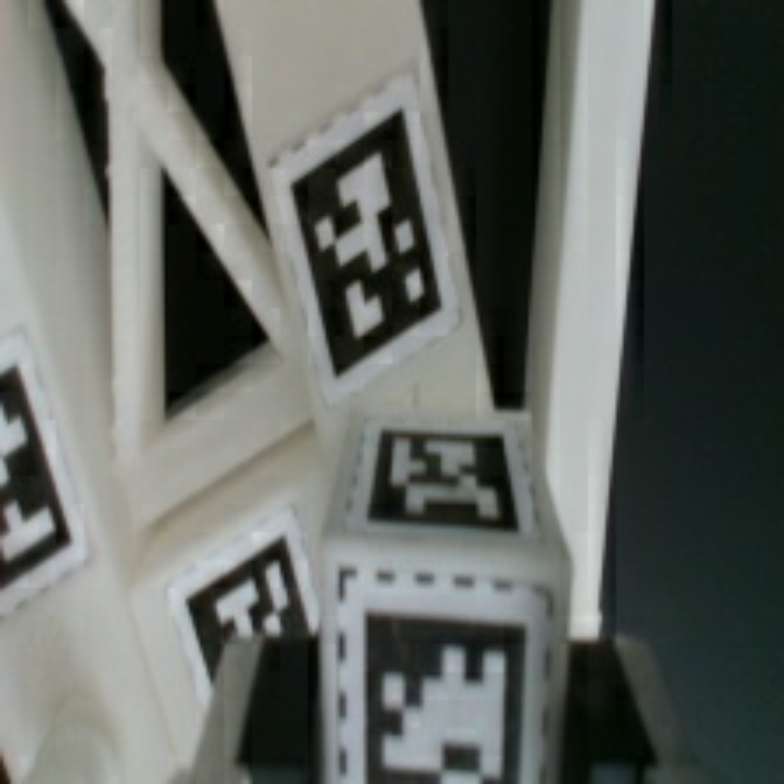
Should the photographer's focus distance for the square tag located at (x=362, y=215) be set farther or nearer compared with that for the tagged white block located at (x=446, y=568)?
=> farther
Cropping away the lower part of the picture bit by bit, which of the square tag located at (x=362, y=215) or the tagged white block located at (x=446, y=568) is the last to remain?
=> the square tag
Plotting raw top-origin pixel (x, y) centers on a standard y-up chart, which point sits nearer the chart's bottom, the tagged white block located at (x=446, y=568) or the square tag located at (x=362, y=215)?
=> the square tag
